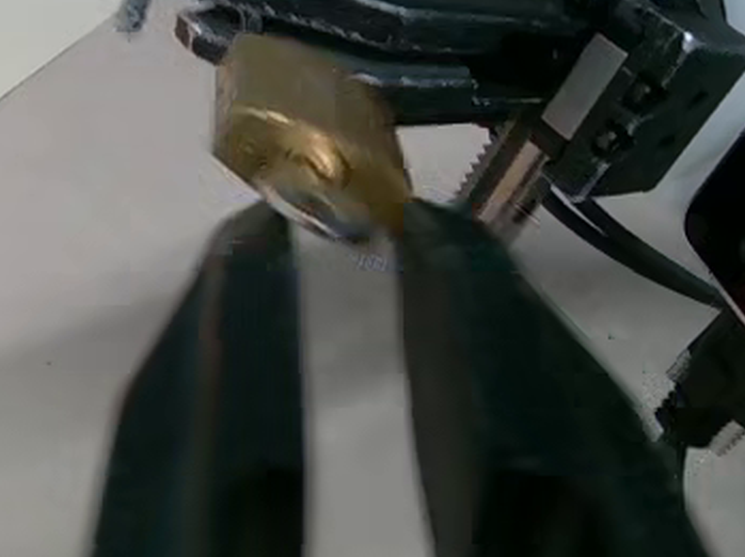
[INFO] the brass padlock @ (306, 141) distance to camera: 8.9 cm
